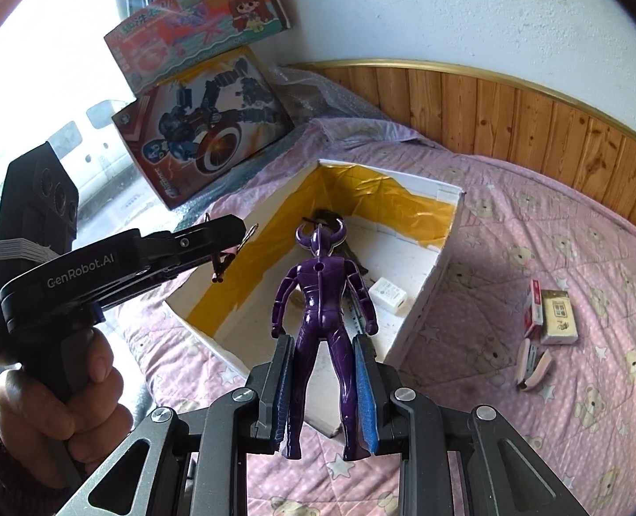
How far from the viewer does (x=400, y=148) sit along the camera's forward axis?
0.632 metres

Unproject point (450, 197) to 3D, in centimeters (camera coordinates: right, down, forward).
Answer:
(16.8, -7.9, 31.2)

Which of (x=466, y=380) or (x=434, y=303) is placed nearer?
(x=466, y=380)

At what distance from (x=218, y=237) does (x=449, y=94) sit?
0.649 m

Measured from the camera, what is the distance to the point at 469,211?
0.441 metres

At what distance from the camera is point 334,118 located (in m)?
0.666

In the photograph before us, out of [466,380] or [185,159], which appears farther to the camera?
[185,159]

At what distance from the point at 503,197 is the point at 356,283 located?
490 millimetres

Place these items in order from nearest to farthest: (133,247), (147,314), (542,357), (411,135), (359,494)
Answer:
(133,247) < (359,494) < (542,357) < (147,314) < (411,135)

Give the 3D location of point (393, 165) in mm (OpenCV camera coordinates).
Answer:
(171, -213, 580)

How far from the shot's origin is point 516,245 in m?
0.366

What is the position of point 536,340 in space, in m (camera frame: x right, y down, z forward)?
(0.281, 0.101, 0.254)

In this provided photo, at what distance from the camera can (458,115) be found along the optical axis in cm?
53.4

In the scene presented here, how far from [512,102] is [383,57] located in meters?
0.341

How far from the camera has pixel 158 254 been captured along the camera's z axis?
110 mm

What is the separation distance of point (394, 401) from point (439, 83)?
693 mm

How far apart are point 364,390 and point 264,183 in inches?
23.57

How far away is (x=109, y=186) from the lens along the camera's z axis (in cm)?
328.5

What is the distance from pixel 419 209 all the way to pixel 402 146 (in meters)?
0.358

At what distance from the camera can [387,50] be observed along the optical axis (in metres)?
0.535

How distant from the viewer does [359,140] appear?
0.668 meters

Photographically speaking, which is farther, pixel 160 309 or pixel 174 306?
pixel 160 309

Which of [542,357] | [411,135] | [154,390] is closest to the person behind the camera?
[542,357]
